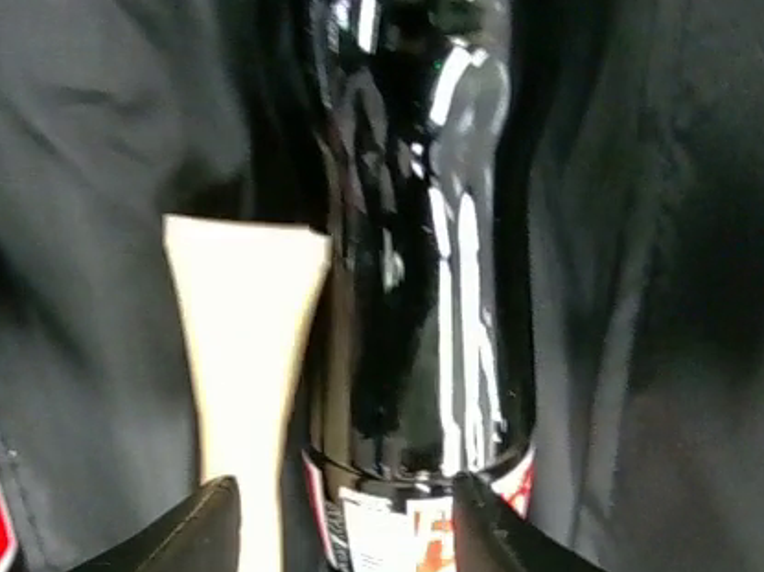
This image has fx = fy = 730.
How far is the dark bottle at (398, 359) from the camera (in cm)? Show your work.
True size ≈ 5.1 cm
Edge pixels: (312, 363), (531, 353)
Size in pixels = √((531 − 312)² + (363 − 353)²) = 219 px
Distance = focal length × true size ÷ size in pixels = 730 × 5.1 ÷ 219 = 17.0 cm
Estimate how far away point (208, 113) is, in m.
0.143
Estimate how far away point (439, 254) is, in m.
0.147
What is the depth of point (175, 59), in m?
0.137
